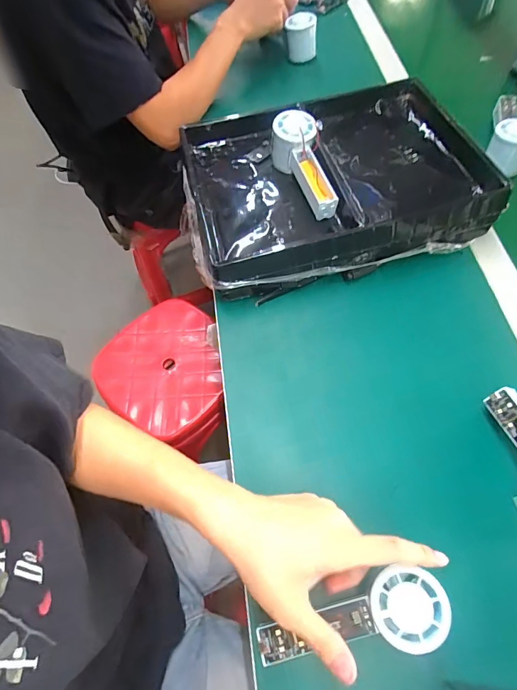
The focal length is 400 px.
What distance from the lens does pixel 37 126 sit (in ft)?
6.916

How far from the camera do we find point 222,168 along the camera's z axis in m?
0.587

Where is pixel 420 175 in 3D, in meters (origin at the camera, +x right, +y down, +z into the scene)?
(0.221, -0.231, 0.540)

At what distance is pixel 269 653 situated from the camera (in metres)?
0.316

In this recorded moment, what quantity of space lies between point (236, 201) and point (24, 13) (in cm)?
44.9

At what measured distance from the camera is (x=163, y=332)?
0.836 metres

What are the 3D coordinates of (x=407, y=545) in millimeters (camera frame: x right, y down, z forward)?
(115, 154, 305)

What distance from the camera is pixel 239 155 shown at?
588mm

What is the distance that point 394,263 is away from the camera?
1.697 ft

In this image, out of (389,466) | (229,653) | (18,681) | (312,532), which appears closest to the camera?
(18,681)

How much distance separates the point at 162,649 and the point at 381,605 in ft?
0.921

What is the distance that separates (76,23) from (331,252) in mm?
497

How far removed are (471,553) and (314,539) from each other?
0.621 feet

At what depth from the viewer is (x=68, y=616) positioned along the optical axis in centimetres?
28.1

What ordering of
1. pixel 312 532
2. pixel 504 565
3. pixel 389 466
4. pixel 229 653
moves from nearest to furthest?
1. pixel 312 532
2. pixel 504 565
3. pixel 389 466
4. pixel 229 653

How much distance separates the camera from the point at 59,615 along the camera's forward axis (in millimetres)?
271

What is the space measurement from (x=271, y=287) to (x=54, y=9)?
1.633ft

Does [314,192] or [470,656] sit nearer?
[470,656]

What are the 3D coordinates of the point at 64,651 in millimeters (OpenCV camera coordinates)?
(-131, 206, 266)

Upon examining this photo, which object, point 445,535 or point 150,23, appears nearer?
point 445,535

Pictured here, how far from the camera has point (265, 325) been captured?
507 mm

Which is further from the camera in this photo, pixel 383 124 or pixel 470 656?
pixel 383 124

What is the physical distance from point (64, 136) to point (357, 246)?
704mm
